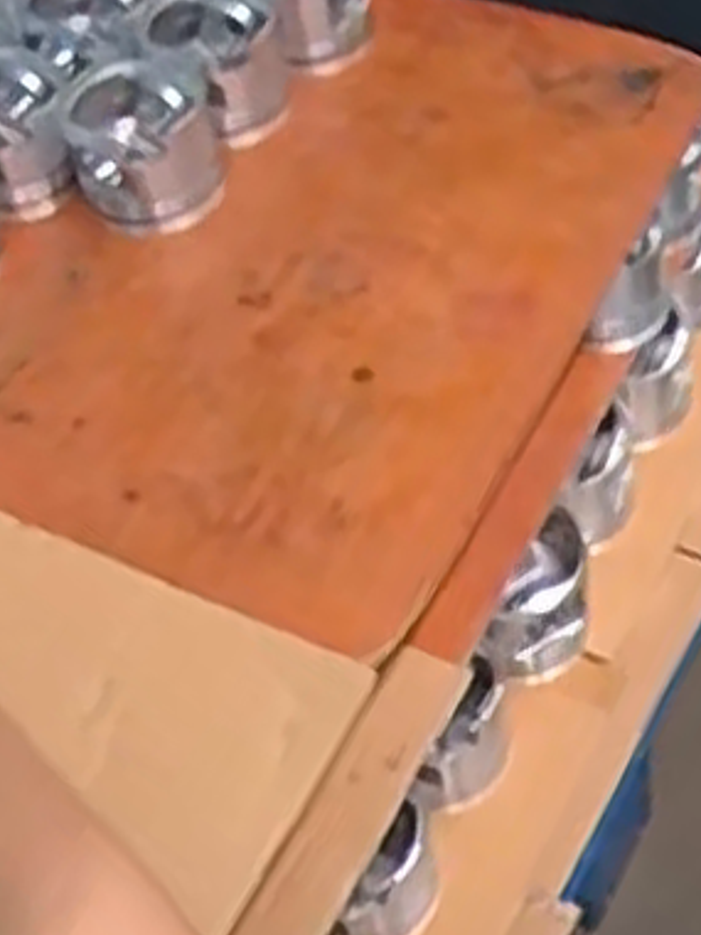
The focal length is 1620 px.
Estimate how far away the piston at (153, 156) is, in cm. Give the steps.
Opposite edges: (143, 59), (143, 232)
True span ≈ 13.7 cm
Span in pixels = 232 − 59 = 173 px
Distance from the camera = focal length × true span / span in pixels = 1620 × 13.7 / 173 = 128.3 cm
